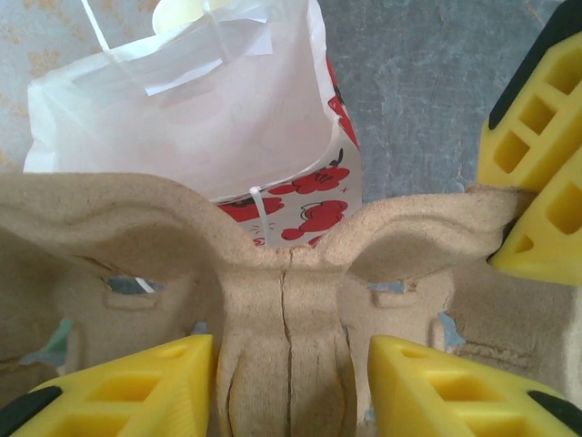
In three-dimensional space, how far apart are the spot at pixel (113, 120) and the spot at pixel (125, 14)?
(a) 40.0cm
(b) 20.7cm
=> a
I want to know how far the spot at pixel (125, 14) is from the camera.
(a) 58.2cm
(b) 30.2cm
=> a
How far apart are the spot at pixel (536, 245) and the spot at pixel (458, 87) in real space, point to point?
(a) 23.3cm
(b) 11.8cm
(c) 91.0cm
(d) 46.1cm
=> d
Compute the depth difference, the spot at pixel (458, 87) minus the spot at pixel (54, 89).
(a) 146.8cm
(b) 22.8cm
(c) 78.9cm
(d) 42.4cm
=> b
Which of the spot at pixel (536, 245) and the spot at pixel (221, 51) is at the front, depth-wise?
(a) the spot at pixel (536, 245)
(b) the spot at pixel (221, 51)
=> a
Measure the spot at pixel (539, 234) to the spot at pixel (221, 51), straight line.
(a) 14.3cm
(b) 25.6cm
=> b
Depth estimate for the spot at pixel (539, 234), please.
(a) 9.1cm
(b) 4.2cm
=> a
